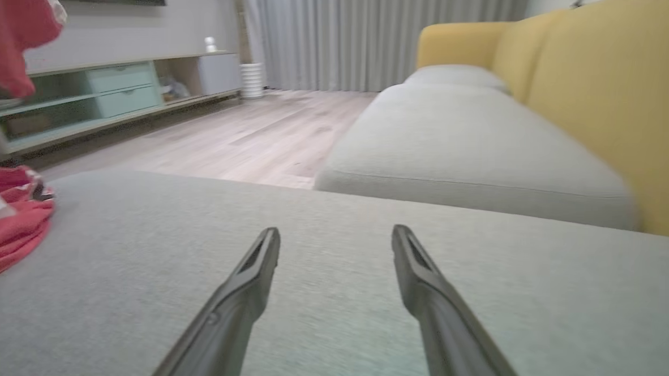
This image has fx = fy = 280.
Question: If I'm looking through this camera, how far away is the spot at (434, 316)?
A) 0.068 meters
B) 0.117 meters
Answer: A

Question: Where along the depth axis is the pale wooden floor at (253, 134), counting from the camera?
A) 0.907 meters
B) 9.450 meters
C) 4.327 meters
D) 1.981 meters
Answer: D

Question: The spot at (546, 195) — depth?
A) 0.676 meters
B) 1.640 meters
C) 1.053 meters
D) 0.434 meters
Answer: D

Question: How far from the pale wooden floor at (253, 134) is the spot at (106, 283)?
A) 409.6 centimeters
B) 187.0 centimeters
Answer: B

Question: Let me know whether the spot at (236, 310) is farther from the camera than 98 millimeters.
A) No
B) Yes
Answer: A

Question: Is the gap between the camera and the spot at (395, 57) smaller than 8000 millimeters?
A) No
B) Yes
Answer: B

